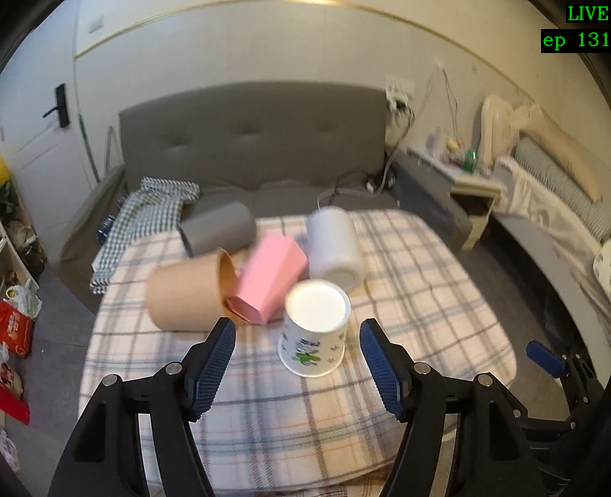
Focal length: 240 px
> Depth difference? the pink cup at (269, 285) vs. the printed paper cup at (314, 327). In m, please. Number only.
0.071
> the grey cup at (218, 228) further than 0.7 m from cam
No
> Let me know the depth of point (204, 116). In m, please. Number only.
0.731
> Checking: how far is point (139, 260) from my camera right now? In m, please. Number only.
0.333
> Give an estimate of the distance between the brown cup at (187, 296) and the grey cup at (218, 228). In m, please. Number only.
0.124
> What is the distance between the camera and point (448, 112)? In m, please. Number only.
0.896
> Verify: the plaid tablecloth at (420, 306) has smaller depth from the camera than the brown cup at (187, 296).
No
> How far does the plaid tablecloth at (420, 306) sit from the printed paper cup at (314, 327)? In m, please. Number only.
0.190
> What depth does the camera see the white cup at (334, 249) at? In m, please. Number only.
0.267
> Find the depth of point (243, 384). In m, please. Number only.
0.210
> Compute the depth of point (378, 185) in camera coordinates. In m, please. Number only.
0.944
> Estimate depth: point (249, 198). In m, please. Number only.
0.876
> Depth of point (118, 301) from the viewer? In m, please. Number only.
0.271
